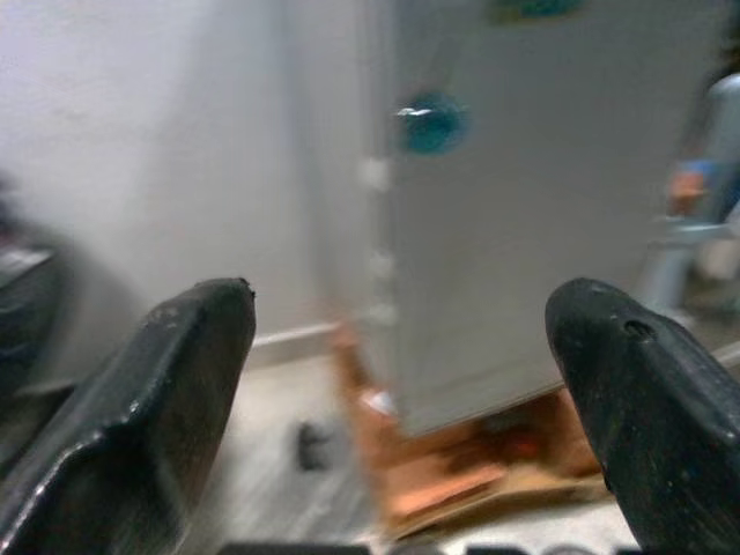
In this picture, how far from the camera is the white wall at (175,139)? (Unit: mm) No need to be exact. Digits only.
=> 864
distance the white wall at (175,139) and the round blue sticker at (430,123)
(Unit: mm) No need to be exact. Digits only.
=> 586
Tell me which of pixel (113,112) and the round blue sticker at (430,123) sits nearer to the lens.
=> round blue sticker at (430,123)
Is the camera closer to pixel (51,117) than to pixel (663,508)?
=> no
How far is pixel (382,249) located from pixel (564,322)? (Unit: mm) No need to be exact. Digits only.
=> 487
From the camera, how far is pixel (564,322)? (Unit: mm) No need to be exact. Digits only.
=> 93
What's the distance to pixel (186,459) from the camera position? (Unit: mm) No need to be exact. Digits only.
=> 69
